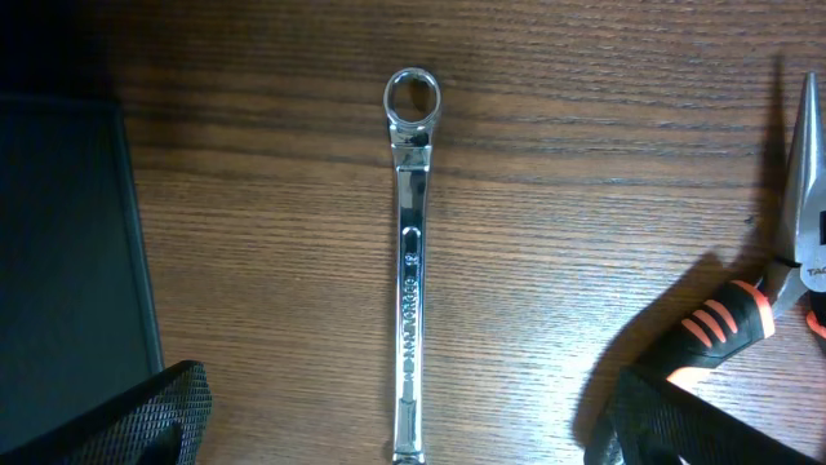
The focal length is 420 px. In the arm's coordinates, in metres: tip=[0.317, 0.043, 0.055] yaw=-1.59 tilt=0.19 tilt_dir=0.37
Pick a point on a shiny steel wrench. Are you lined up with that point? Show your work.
Shiny steel wrench: at (411, 133)
Where the gripper would land: (422, 285)
Offset right in the image ≈ -0.004 m
Offset up in the image ≈ 0.054 m
Image right, in the arm's axes = (cos(yaw), sin(yaw)) = (cos(-1.59), sin(-1.59)) = (-0.019, -1.000)
Image up, in the arm's axes = (-sin(yaw), cos(yaw)) = (1.000, -0.019)
Move = offset right × image right + offset up × image up = -0.004 × (-0.019, -1.000) + 0.054 × (1.000, -0.019) = (0.054, 0.003) m
New position = tip + move = (0.317, 0.043) + (0.054, 0.003) = (0.371, 0.046) m
Distance to move = √(0.054² + 0.003²) = 0.054 m
Lined up (within 0.02 m)? 0.054 ≥ 0.02, so no
